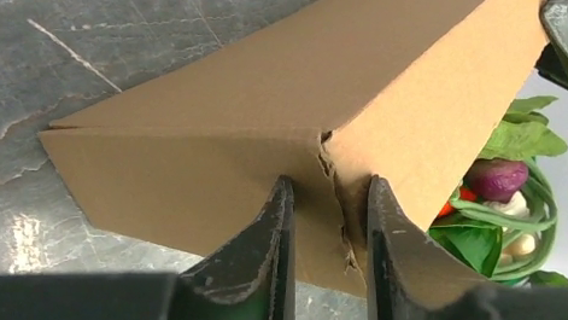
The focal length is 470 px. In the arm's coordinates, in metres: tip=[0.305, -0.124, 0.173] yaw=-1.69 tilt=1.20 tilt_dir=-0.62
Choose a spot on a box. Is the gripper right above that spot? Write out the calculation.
Box: pixel (390, 80)
Spot straight below the gripper: (91, 185)
Gap right in the picture ~ 0.018 m
Gap up in the picture ~ 0.036 m
Picture right, in the arm's axes = (cos(yaw), sin(yaw)) = (cos(-1.69), sin(-1.69)) = (-0.119, -0.993)
Picture up, in the arm's axes = (-sin(yaw), cos(yaw)) = (0.993, -0.119)
Move = gap right * picture right + gap up * picture up = 0.018 * (-0.119, -0.993) + 0.036 * (0.993, -0.119) = (0.034, -0.022) m
Target = tip + move = (0.305, -0.124) + (0.034, -0.022) = (0.339, -0.146) m
Length of the move = sqrt(0.034**2 + (-0.022)**2) = 0.040 m
Lined up (within 0.02 m)? 0.040 >= 0.02, so no
